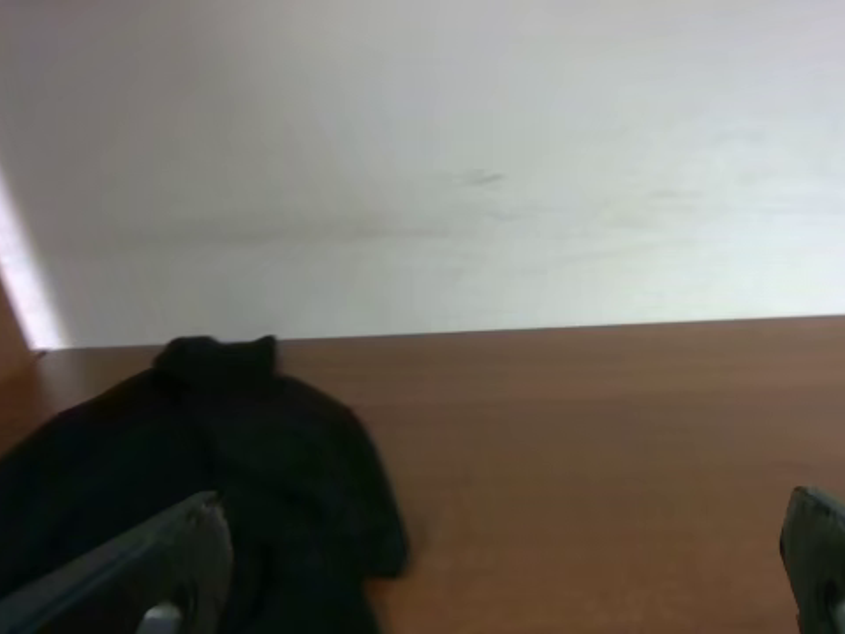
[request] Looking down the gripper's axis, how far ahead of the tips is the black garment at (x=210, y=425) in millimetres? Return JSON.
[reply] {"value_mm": 291}
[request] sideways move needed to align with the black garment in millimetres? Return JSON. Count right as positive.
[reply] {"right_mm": -235}
